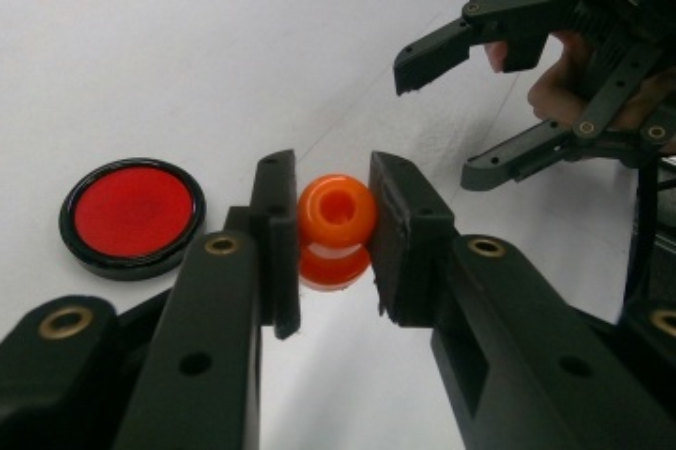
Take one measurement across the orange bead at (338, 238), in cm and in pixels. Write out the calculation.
Actual size ≈ 3.1 cm
Opposite edges: (338, 175), (338, 287)
Apparent size = 287 − 175 = 112 px
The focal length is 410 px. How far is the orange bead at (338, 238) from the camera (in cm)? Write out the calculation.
Distance from the camera = focal length × actual size ÷ apparent size = 410 × 3.1 ÷ 112 = 11.3 cm
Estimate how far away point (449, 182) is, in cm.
26.1
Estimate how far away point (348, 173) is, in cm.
25.3
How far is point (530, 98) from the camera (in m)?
0.235
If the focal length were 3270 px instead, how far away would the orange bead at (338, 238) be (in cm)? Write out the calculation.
Distance from the camera = focal length × actual size ÷ apparent size = 3270 × 3.1 ÷ 112 = 90.5 cm
